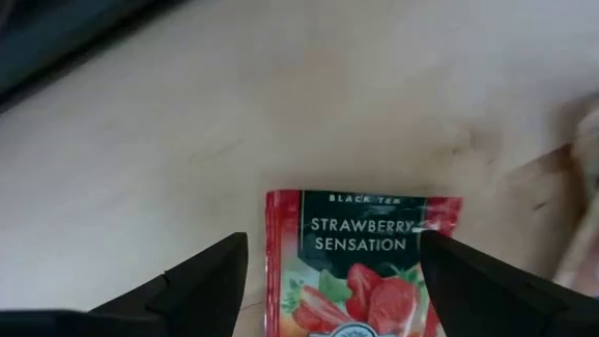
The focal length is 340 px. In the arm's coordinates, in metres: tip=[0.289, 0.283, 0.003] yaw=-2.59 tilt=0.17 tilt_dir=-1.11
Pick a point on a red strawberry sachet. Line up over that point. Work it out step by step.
Red strawberry sachet: at (358, 275)
Where the gripper would land: (335, 244)
Gap right in the image ≈ 0.008 m
Gap up in the image ≈ -0.012 m
Image right, in the arm's axes = (cos(yaw), sin(yaw)) = (cos(-2.59), sin(-2.59)) = (-0.852, -0.524)
Image up, in the arm's axes = (-sin(yaw), cos(yaw)) = (0.524, -0.852)
Move = gap right · image right + gap up · image up = 0.008 · (-0.852, -0.524) + (-0.012) · (0.524, -0.852) = (-0.013, 0.006) m
Goal = tip + move = (0.289, 0.283) + (-0.013, 0.006) = (0.276, 0.289) m
Length of the move = √((-0.013)² + 0.006²) = 0.014 m
Already lined up (within 0.02 m)? 0.014 < 0.02, so yes
